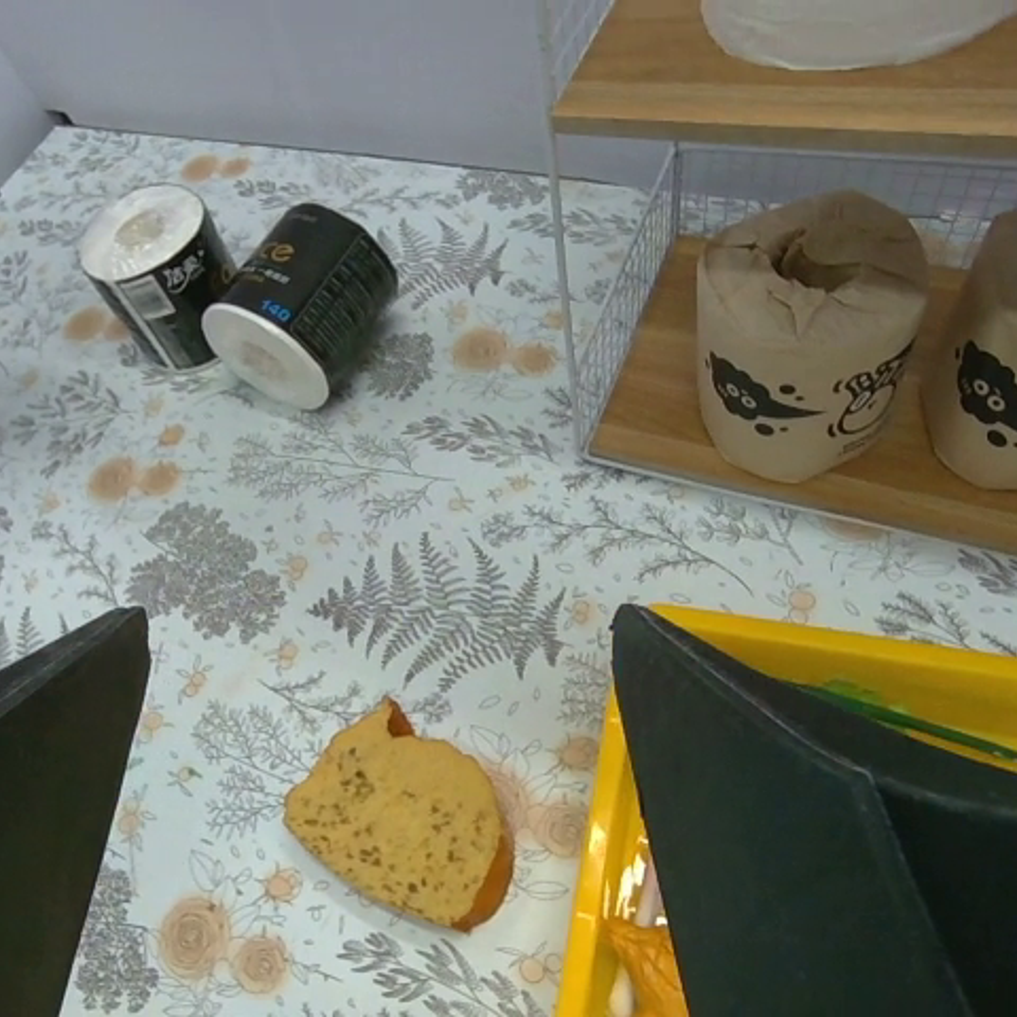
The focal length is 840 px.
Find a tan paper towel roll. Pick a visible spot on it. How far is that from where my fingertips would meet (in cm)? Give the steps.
Where the fingertips would meet: at (378, 625), depth ~ 14.9 cm
Tan paper towel roll: at (812, 291), depth ~ 38.9 cm
Forward = object depth - fingertip depth = 38.9 - 14.9 = 24.0 cm
Right of the fingertips ~ 20.2 cm
Down from the fingertips ~ -12.6 cm
Distance = sqrt(forward**2 + right**2 + down**2) = sqrt(24.0**2 + 20.2**2 + (-12.6)**2) = 33.8 cm
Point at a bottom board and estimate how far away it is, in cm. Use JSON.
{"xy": [897, 486], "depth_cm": 45.1}
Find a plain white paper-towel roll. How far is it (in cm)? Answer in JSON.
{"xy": [774, 32], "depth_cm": 28.6}
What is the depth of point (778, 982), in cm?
8.6
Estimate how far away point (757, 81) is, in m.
0.296
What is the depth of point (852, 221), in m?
0.405
